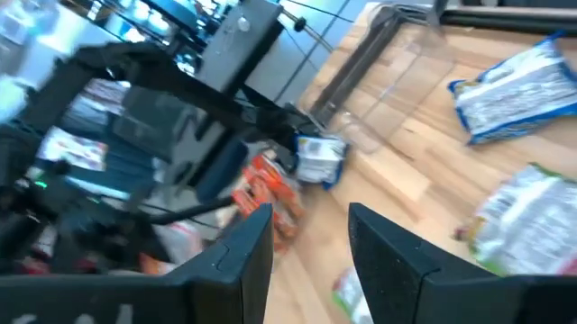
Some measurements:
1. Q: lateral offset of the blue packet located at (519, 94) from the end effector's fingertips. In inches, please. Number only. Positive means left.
-11.0
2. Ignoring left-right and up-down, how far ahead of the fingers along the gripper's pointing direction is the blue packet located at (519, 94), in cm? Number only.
27.0
